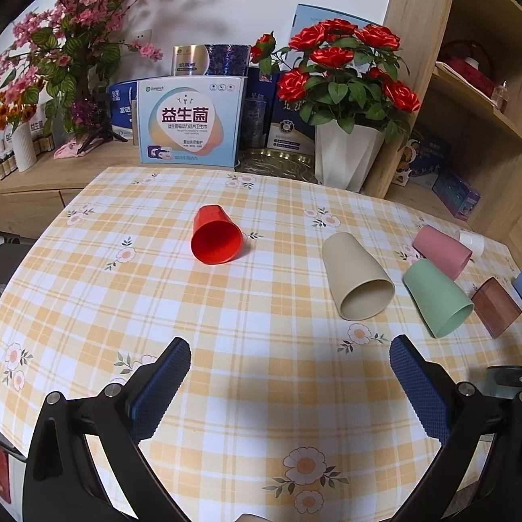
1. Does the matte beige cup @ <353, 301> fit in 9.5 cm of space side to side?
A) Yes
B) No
A
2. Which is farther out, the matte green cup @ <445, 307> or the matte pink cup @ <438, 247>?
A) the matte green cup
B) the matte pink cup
B
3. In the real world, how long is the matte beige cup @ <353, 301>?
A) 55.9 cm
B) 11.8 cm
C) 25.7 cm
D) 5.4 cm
B
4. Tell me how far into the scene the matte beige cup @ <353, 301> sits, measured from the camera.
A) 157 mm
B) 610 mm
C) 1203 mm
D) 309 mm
D
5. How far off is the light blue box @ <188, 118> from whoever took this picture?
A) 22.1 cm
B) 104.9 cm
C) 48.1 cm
C
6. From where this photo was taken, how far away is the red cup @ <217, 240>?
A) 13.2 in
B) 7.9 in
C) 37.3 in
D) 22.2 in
A
